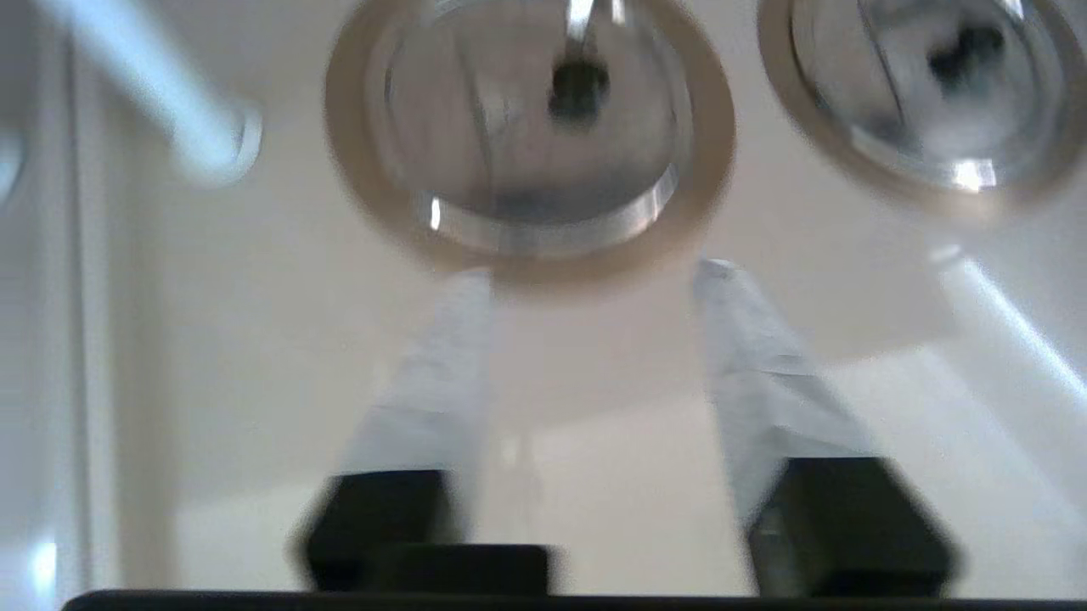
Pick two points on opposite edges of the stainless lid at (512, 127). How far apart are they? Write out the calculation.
Actual span: about 24.1 cm
Opposite edges: (373, 127), (689, 127)
Span in pixels = 689 - 373 = 316 px
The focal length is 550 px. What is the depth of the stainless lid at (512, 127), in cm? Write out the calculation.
Depth = focal length * actual span / span in pixels = 550 * 24.1 / 316 = 41.9 cm
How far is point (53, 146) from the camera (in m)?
0.369
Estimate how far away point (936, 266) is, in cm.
42.3
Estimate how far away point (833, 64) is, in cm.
46.5
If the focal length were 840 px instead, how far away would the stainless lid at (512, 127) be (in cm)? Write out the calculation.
Depth = focal length * actual span / span in pixels = 840 * 24.1 / 316 = 64.1 cm
